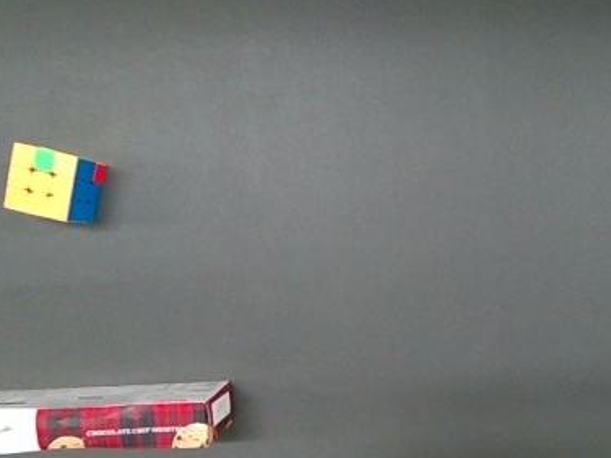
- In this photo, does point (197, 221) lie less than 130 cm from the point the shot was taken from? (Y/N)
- Y.
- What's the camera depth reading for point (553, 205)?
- 56.7 cm.
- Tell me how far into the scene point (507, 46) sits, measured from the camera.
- 57.2 cm.
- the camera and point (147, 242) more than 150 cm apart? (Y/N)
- N.
